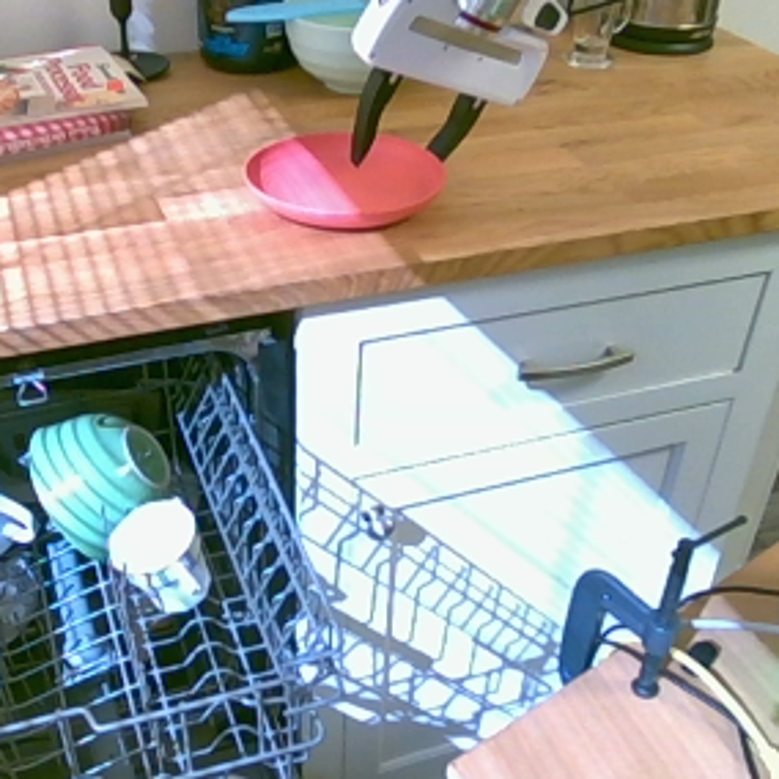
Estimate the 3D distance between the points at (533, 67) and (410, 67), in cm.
13.8
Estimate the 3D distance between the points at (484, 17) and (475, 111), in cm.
10.7
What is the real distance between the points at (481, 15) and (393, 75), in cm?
9.1
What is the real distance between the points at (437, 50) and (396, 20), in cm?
5.8
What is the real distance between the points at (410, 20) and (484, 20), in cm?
7.1
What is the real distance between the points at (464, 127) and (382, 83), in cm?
11.4
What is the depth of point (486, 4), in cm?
93.4
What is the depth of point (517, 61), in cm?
102.1
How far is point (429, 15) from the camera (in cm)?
94.3
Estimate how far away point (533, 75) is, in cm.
103.3
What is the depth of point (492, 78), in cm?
101.8
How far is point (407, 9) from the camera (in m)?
0.927
